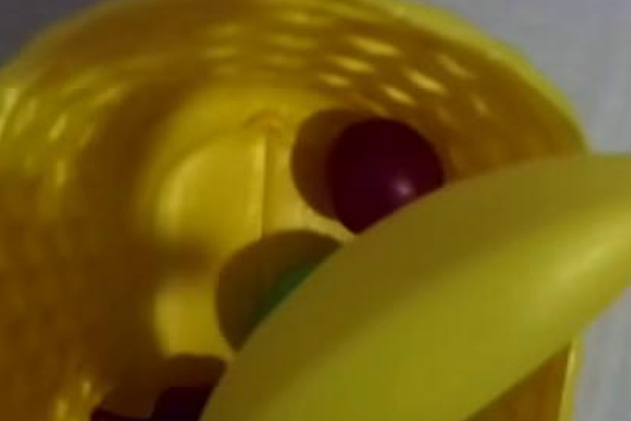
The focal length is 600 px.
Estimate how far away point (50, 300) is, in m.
0.204
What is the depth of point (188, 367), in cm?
25.5
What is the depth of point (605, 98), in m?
0.233
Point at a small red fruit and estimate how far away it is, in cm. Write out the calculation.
Location: (383, 167)
Opposite edges: (328, 193), (424, 138)
Size in pixels = √((424 − 328)² + (193 − 138)²) = 111 px
Physical size ≈ 4.3 cm
Distance = focal length × physical size / size in pixels = 600 × 4.3 / 111 = 23.2 cm
